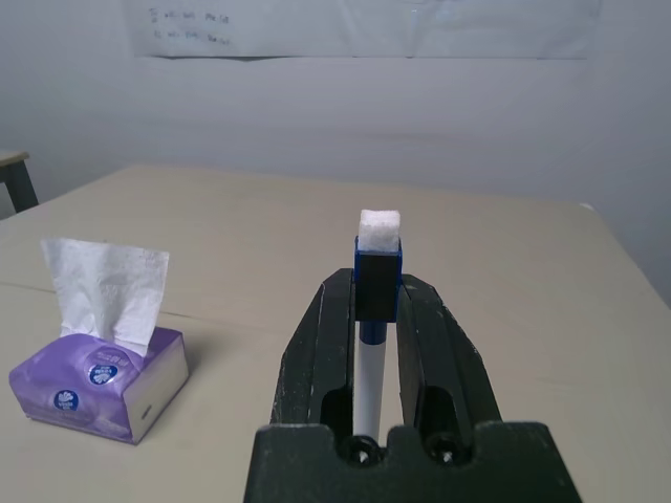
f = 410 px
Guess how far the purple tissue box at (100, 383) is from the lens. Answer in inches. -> approx. 14.2 inches
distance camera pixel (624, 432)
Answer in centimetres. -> approx. 39.7 centimetres
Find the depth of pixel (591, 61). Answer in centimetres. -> approx. 112.4 centimetres
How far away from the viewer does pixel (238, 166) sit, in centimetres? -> approx. 154.2 centimetres
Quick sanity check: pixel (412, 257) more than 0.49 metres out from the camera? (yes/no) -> yes
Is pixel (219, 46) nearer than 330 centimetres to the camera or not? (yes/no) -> yes
